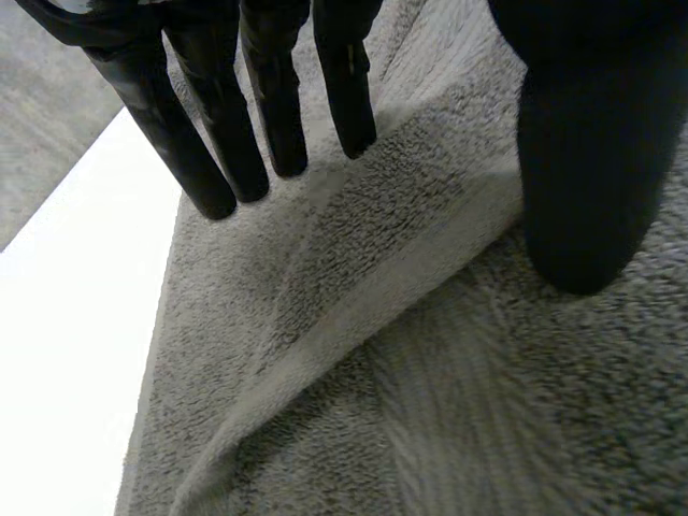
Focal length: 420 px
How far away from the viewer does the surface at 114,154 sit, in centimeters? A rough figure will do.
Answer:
44 cm.
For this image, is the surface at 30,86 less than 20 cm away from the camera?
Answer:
Nope.
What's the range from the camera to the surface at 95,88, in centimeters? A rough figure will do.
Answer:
52 cm.
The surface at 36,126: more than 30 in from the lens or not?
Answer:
Nope.
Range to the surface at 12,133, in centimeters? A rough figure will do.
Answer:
47 cm.
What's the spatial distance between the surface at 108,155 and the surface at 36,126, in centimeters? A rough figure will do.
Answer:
11 cm.
